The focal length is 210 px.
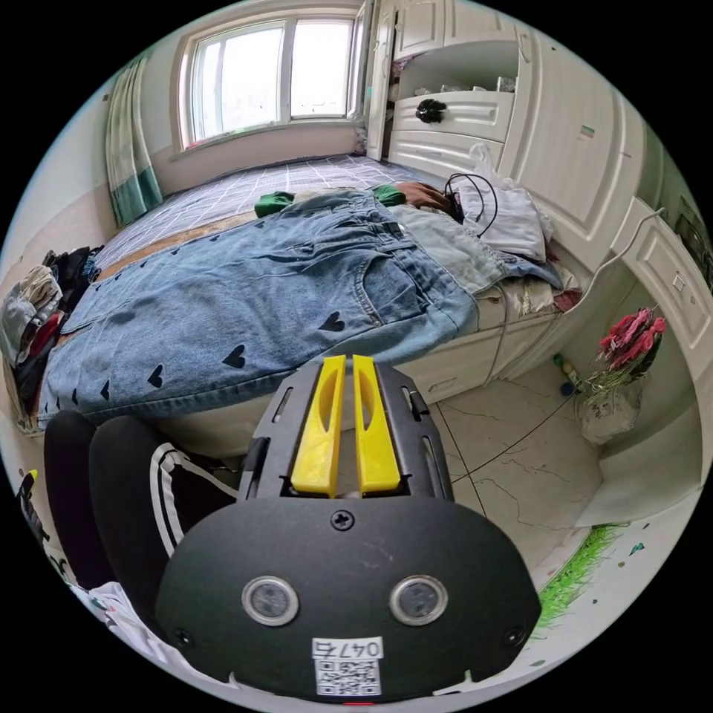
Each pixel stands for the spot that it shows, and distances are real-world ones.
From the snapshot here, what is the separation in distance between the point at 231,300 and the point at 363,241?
0.274 metres

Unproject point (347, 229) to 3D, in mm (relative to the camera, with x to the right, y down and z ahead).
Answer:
(-26, -273, 378)

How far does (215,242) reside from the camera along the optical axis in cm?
49.9

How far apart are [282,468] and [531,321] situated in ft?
2.184

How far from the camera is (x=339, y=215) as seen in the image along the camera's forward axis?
1.490 feet

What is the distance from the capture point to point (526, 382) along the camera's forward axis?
1.000 metres

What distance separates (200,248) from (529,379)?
166.6 centimetres

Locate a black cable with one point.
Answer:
(495, 200)

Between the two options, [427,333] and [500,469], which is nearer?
[427,333]

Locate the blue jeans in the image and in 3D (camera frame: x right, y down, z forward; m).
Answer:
[260, 297], at (-0.177, -0.118, 0.339)

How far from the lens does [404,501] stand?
0.049 meters

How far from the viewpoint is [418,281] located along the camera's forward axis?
0.328 metres

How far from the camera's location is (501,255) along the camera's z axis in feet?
1.484

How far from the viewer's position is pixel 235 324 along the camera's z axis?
31.8cm

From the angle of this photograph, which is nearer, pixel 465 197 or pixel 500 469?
pixel 465 197

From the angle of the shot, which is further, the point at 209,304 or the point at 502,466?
the point at 502,466

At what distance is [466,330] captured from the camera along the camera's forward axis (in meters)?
0.284

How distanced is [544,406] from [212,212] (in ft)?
6.658

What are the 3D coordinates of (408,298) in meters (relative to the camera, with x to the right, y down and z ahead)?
(0.076, -0.101, 0.309)
